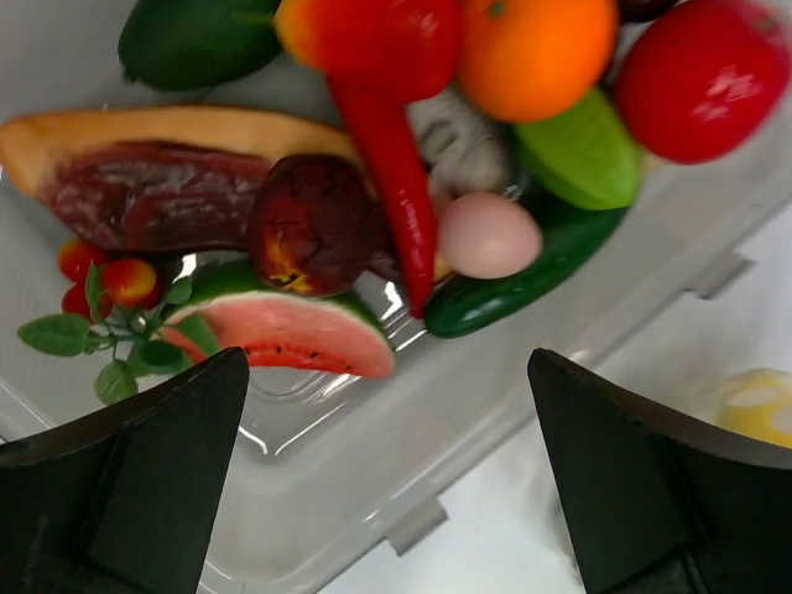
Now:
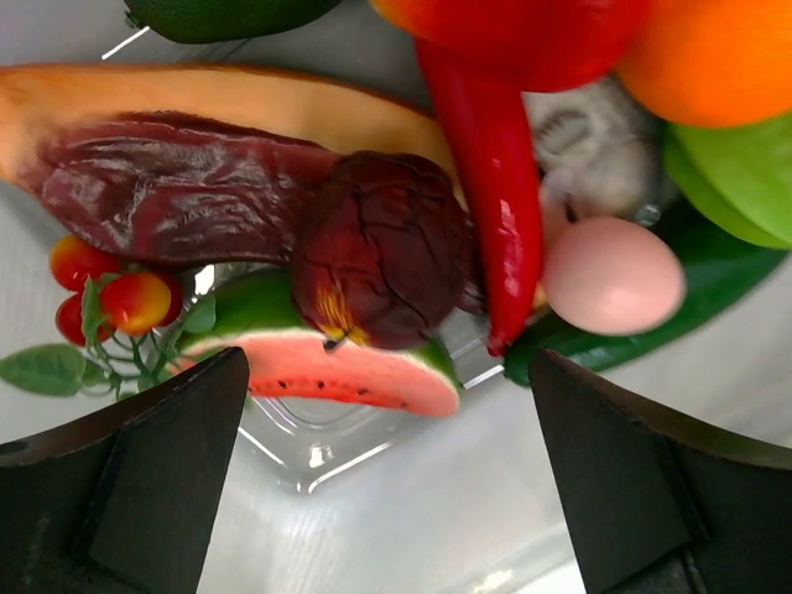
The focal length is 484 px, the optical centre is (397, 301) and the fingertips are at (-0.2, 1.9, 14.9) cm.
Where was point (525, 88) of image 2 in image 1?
[397, 101]
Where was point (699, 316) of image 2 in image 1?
[565, 268]
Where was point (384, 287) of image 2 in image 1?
[313, 234]
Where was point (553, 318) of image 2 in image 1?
[456, 278]
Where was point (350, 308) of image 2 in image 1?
[290, 253]
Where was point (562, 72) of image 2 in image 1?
[415, 85]
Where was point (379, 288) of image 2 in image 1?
[310, 236]
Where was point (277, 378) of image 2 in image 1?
[243, 343]
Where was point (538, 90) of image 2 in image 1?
[405, 101]
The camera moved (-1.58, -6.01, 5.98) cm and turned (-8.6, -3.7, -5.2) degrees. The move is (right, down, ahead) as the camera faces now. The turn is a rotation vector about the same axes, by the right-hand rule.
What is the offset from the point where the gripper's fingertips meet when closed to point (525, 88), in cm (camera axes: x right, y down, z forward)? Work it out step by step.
In image 1: (397, 101)
Lens distortion: small
Without the rotation = (397, 101) rotated by (8.6, 3.7, 5.2) degrees = (453, 11)
Shift in y = 11 - 88 = -77 px
Pixels from centre = 11 - 301 = -290 px
Depth = (focal length × move down - pixels from centre × move ahead) / shift = (484 × (-6.01) - (-290) × 5.98) / (-77) = (-2908.84 - (-1734.2)) / (-77) = -1174.64 / (-77) = 15.3 cm
Right of the camera = (x - centre x) × depth / focal length = (525 - 397) × 15.3 / 484 = 4.0 cm
Down from the camera = (y - centre y) × depth / focal length = (88 - 301) × 15.3 / 484 = -6.7 cm
Offset = (right, down, depth) - fingertips = (4.0, -6.7, 15.3) - (-0.2, 1.9, 14.9) = (4.2, -8.6, 0.4) cm
Would the fingertips close on that exact spot? no
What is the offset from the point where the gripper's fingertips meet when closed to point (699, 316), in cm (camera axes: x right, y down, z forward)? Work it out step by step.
In image 1: (565, 268)
Lens distortion: small
Without the rotation = (565, 268) rotated by (8.6, 3.7, 5.2) degrees = (610, 210)
Shift in y = 210 - 316 = -106 px
Pixels from centre = 210 - 301 = -91 px
Depth = (focal length × move down - pixels from centre × move ahead) / shift = (484 × (-6.01) - (-91) × 5.98) / (-106) = (-2908.84 - (-544.18)) / (-106) = -2364.66 / (-106) = 22.3 cm
Right of the camera = (x - centre x) × depth / focal length = (699 - 397) × 22.3 / 484 = 13.9 cm
Down from the camera = (y - centre y) × depth / focal length = (316 - 301) × 22.3 / 484 = 0.7 cm
Offset = (right, down, depth) - fingertips = (13.9, 0.7, 22.3) - (-0.2, 1.9, 14.9) = (14.1, -1.2, 7.4) cm
Would the fingertips close on that exact spot? no
